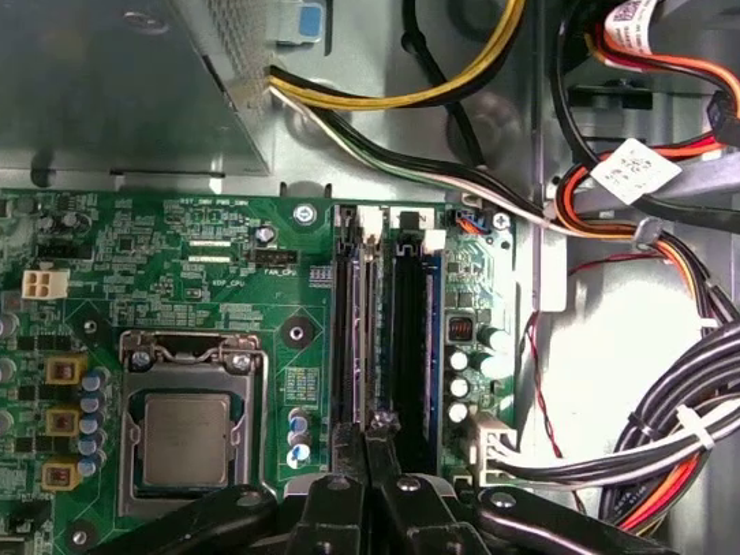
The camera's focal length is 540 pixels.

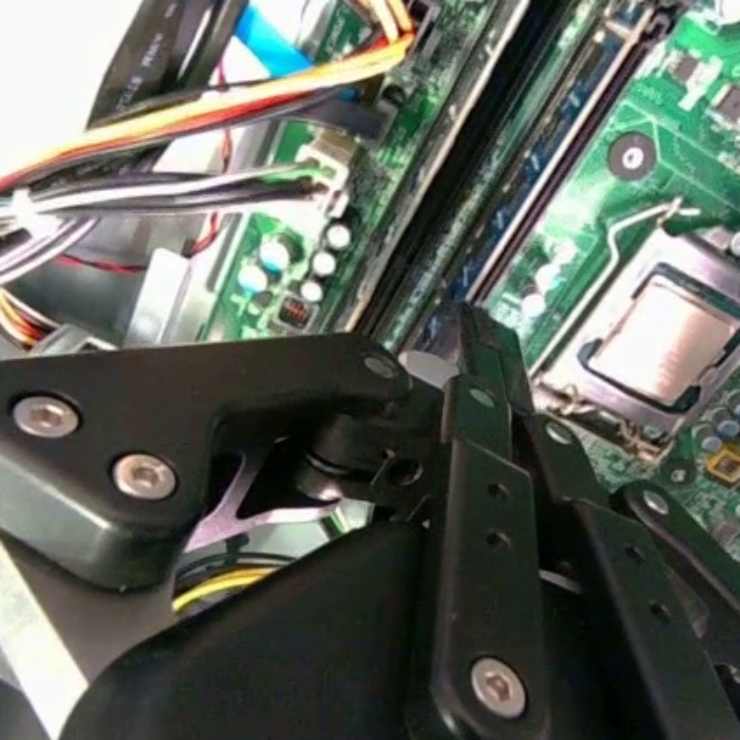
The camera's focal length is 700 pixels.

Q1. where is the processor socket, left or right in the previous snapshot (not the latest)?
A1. left

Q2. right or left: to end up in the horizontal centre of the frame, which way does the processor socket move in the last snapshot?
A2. left

